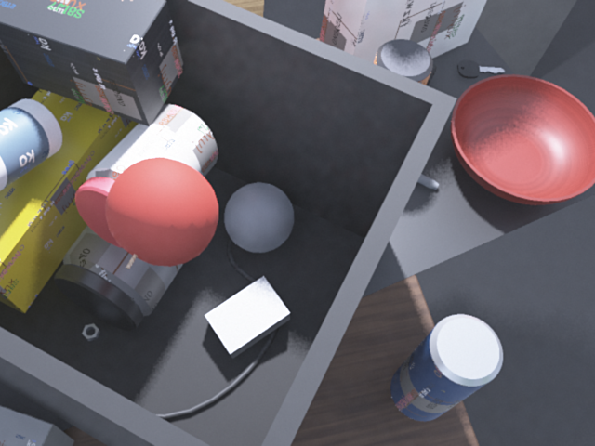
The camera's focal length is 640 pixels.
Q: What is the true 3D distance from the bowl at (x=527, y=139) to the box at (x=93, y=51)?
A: About 493 mm.
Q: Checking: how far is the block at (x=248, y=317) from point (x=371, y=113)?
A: About 207 mm.
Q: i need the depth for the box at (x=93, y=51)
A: About 429 mm.
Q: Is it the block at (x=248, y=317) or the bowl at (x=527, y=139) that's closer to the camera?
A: The block.
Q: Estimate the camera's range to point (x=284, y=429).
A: About 338 mm.
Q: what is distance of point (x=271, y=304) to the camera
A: About 565 mm.
